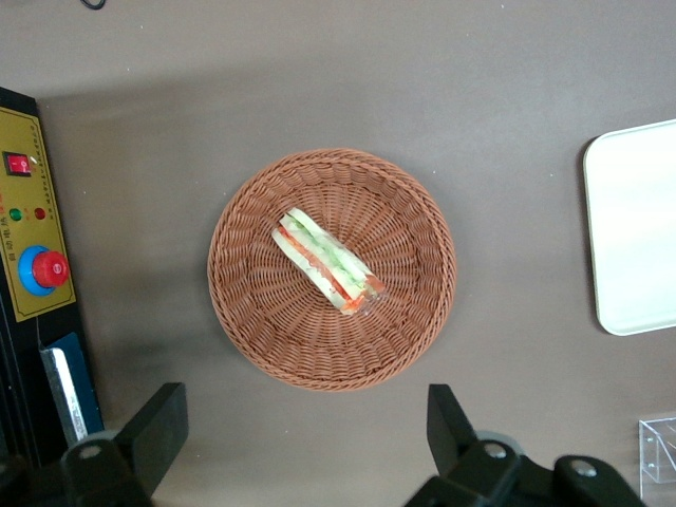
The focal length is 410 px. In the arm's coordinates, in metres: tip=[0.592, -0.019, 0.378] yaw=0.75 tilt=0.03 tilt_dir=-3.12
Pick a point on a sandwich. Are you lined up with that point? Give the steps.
Sandwich: pixel (325, 262)
Where the gripper would land: (333, 267)
Gap right in the picture ≈ -0.008 m
Gap up in the picture ≈ 0.005 m
Picture right, in the arm's axes = (cos(yaw), sin(yaw)) = (cos(0.75), sin(0.75)) = (0.732, 0.682)
Picture up, in the arm's axes = (-sin(yaw), cos(yaw)) = (-0.682, 0.732)
Move = gap right × picture right + gap up × picture up = -0.008 × (0.732, 0.682) + 0.005 × (-0.682, 0.732) = (-0.009, -0.002) m
New position = tip + move = (0.592, -0.019) + (-0.009, -0.002) = (0.583, -0.021) m
Distance to move = √((-0.009)² + (-0.002)²) = 0.009 m
Lined up (within 0.02 m)? 0.009 < 0.02, so yes
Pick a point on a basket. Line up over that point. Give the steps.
Basket: pixel (243, 317)
Where the gripper would land: (333, 267)
Gap right in the picture ≈ -0.116 m
Gap up in the picture ≈ -0.072 m
Picture right, in the arm's axes = (cos(yaw), sin(yaw)) = (cos(0.75), sin(0.75)) = (0.732, 0.682)
Picture up, in the arm's axes = (-sin(yaw), cos(yaw)) = (-0.682, 0.732)
Move = gap right × picture right + gap up × picture up = -0.116 × (0.732, 0.682) + (-0.072) × (-0.682, 0.732) = (-0.036, -0.132) m
New position = tip + move = (0.592, -0.019) + (-0.036, -0.132) = (0.556, -0.151) m
Distance to move = √((-0.036)² + (-0.132)²) = 0.137 m
Lined up before moving (within 0.02 m)? 0.137 ≥ 0.02, so no
